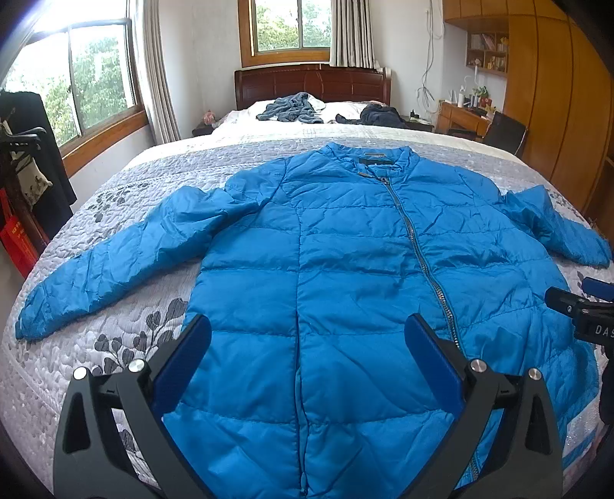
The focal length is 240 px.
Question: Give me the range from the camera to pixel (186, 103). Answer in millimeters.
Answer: 1957 millimeters

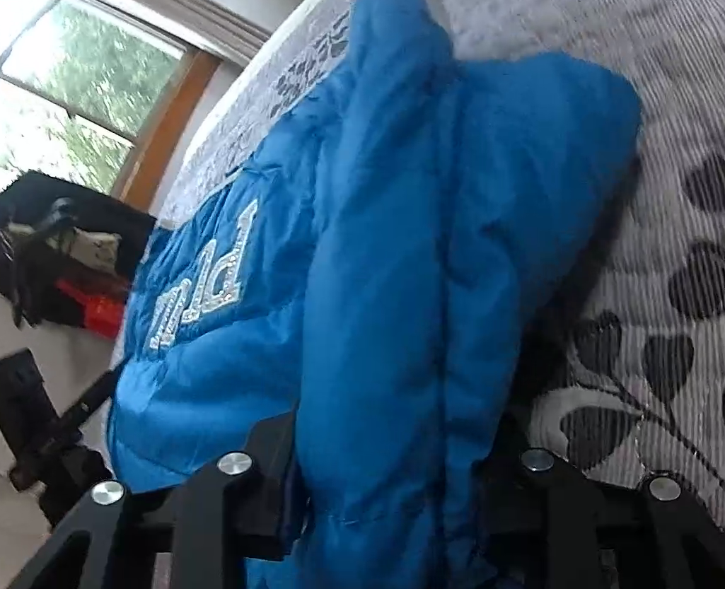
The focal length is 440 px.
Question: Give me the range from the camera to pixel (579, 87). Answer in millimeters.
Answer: 99 millimeters

